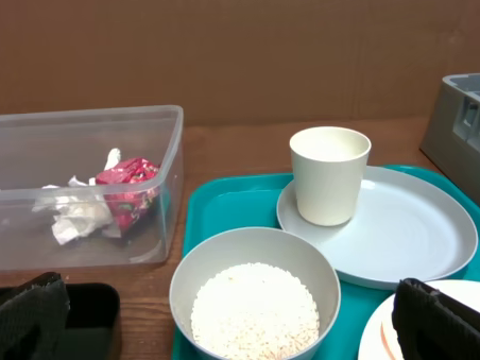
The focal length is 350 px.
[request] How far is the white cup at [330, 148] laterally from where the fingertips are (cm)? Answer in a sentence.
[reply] The lateral move that lines the hand up with the white cup at [330, 148] is 10.3 cm right.
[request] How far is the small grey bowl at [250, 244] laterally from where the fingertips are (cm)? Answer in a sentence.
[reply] The lateral move that lines the hand up with the small grey bowl at [250, 244] is 1.7 cm right.
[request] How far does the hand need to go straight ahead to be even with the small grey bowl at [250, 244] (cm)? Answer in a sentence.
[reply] Only counting the approach direction, the small grey bowl at [250, 244] is forward of the fingertip plane by 17.0 cm.
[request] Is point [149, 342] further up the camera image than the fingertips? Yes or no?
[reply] No.
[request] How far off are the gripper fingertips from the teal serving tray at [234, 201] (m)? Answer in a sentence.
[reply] The teal serving tray at [234, 201] is located 0.318 m from the end effector's fingertips.
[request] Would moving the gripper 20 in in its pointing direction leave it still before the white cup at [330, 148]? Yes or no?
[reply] no
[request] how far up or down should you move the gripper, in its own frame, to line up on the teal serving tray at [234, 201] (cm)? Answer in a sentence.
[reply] In the gripper's own frame, the vertical correction needed to align with the teal serving tray at [234, 201] is 14.3 cm down.
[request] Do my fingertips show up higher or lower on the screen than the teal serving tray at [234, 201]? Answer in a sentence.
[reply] In the photo, the fingertips appear lower than the teal serving tray at [234, 201].
